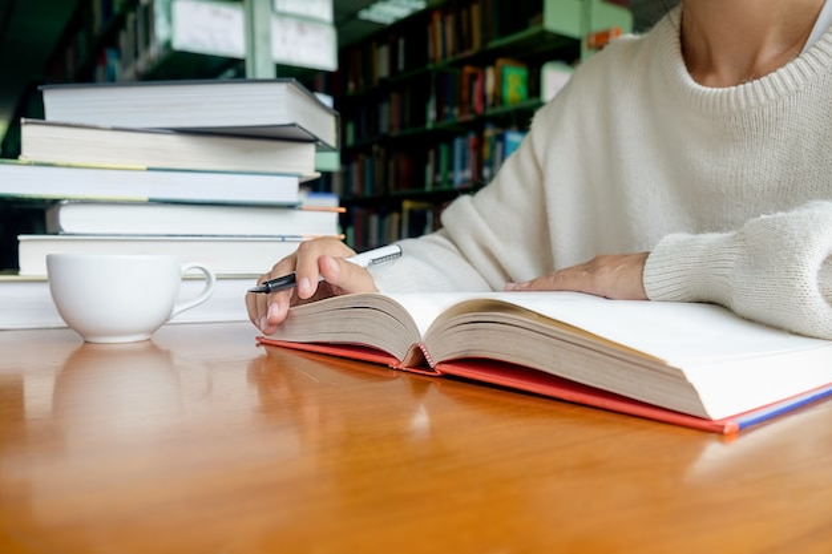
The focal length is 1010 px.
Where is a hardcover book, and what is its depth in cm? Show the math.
Location: (200, 108)
Edges: (43, 97), (338, 116)
Span in the image = sqrt((338 - 43)^2 + (116 - 97)^2) = 296 px
Real span ≈ 24.1 cm
Depth = focal length * real span / span in the image = 1010 * 24.1 / 296 = 82.2 cm
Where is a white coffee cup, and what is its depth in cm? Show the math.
Location: (120, 292)
Edges: (52, 294), (213, 292)
Span in the image = sqrt((213 - 52)^2 + (294 - 292)^2) = 161 px
Real span ≈ 10.8 cm
Depth = focal length * real span / span in the image = 1010 * 10.8 / 161 = 67.8 cm
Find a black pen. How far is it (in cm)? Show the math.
Location: (355, 259)
Edges: (249, 291), (400, 249)
Span in the image = sqrt((400 - 249)^2 + (291 - 249)^2) = 157 px
Real span ≈ 11.7 cm
Depth = focal length * real span / span in the image = 1010 * 11.7 / 157 = 75.3 cm
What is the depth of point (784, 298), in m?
0.571
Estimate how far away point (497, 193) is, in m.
0.953
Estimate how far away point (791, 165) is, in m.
0.761
